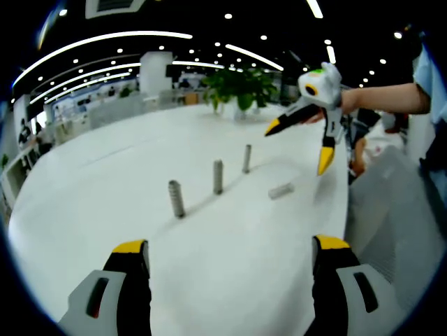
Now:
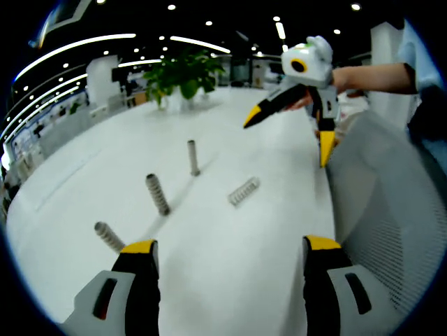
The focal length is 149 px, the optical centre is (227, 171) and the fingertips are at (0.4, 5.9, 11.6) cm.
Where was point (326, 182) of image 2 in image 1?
[346, 195]
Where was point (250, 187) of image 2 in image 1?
[285, 190]
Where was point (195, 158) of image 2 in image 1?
[248, 159]
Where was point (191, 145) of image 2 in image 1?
[247, 149]
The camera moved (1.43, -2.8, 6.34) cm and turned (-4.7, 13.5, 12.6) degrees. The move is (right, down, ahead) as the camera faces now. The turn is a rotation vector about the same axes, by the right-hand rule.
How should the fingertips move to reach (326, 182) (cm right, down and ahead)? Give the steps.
In image 1: (346, 195)
Lens distortion: too large to triangulate
Estimated depth: about 22.1 cm
Right of the camera: about 17.4 cm
Down from the camera: about 1.9 cm
From the fingertips = (right, down, depth) - fingertips = (17.4, 1.9, 22.1) - (0.4, 5.9, 11.6) = (17.0, -4.0, 10.5) cm
Would closing now pinch that exact spot? no
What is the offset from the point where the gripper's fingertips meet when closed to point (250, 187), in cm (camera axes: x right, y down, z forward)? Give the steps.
In image 1: (285, 190)
Lens distortion: small
Without the rotation = (285, 190) rotated by (4.7, -13.5, -12.6) degrees = (249, 168)
Shift in y = 168 - 187 = -19 px
Pixels from centre = 168 - 171 = -3 px
Depth = (focal length * move down - pixels from centre * move ahead) / shift = (149 * (-2.8) - (-3) * 6.34) / (-19) = (-417.2 - (-19.02)) / (-19) = -398.18 / (-19) = 21.0 cm
Right of the camera = (x - centre x) * depth / focal length = (250 - 227) * 21.0 / 149 = 3.2 cm
Down from the camera = (y - centre y) * depth / focal length = (187 - 171) * 21.0 / 149 = 2.3 cm
From the fingertips = (right, down, depth) - fingertips = (3.2, 2.3, 21.0) - (0.4, 5.9, 11.6) = (2.8, -3.6, 9.4) cm
Would closing now pinch that exact spot? no
